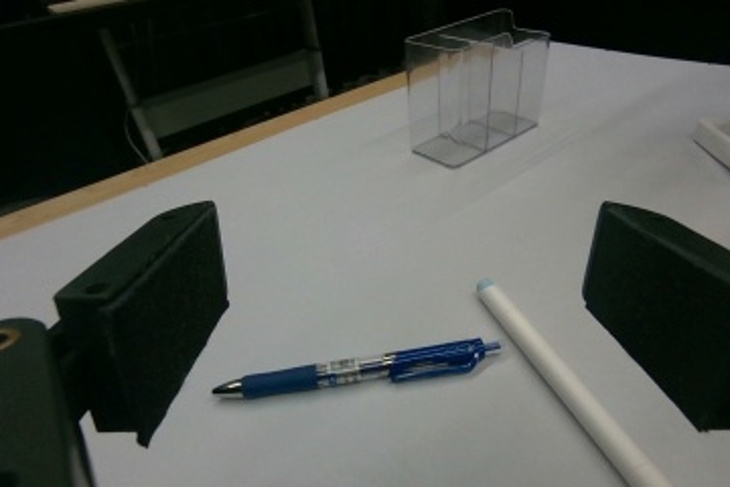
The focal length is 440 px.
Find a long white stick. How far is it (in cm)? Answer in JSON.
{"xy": [615, 443], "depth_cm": 17.8}
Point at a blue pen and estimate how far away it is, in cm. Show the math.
Pixel: (445, 360)
Edges: (216, 393), (496, 351)
Size in the image = sqrt((496 - 216)^2 + (393 - 351)^2) = 283 px
True size: about 14.7 cm
Depth = focal length * true size / size in the image = 440 * 14.7 / 283 = 22.9 cm
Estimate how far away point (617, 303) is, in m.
0.092
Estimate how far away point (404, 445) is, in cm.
19.8
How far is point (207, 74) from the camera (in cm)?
208.9
